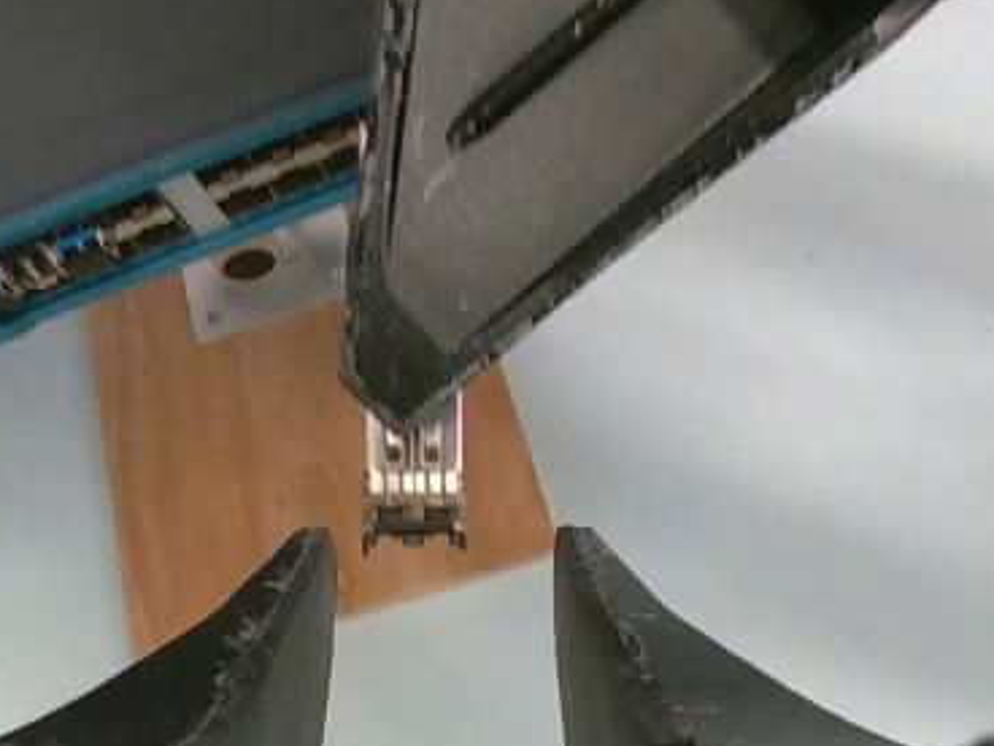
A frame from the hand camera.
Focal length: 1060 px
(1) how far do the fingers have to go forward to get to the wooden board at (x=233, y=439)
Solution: 10.7 in.
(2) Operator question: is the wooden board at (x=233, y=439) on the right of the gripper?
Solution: No.
